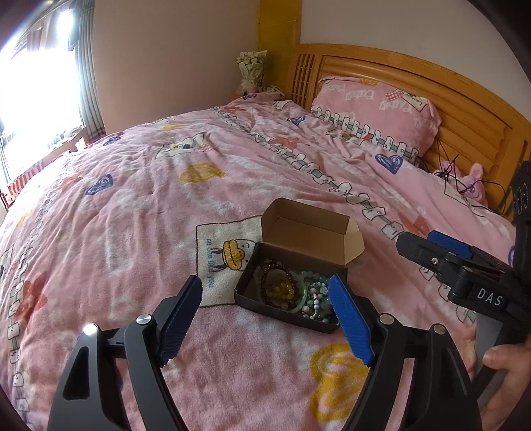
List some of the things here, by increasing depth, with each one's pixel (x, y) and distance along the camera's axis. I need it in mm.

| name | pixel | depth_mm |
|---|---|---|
| white blue bead bracelet | [317, 306] | 273 |
| open cardboard box | [301, 236] | 367 |
| pink pillow | [406, 125] | 601 |
| white flower bouquet | [251, 65] | 1261 |

